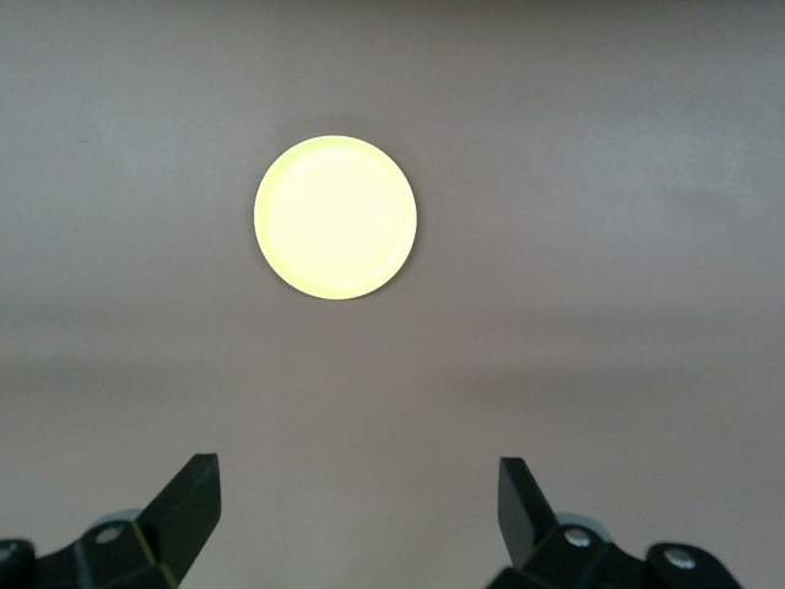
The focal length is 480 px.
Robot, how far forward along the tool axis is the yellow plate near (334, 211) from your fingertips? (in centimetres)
40.7 cm
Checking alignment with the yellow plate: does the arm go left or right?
left
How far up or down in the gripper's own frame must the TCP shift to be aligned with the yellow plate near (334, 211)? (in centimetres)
up: 11.2 cm
